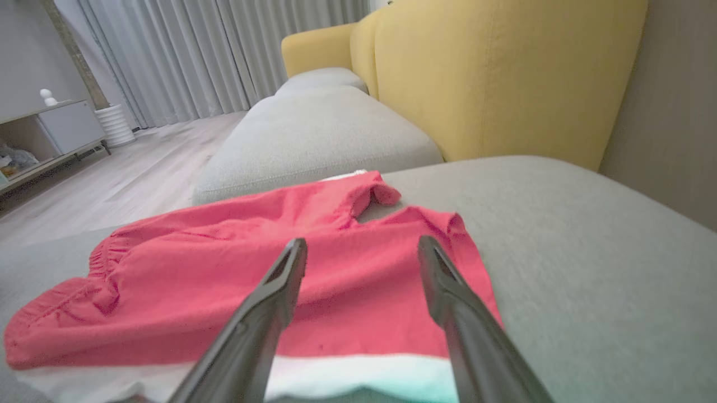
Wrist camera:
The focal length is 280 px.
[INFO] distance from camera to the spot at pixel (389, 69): 43.0 inches
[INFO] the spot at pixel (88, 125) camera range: 86.8 inches
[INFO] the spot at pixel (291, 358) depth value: 6.5 inches
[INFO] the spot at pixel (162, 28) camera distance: 111.1 inches
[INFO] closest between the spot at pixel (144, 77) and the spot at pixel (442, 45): The spot at pixel (442, 45)
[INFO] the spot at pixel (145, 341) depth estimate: 6.7 inches
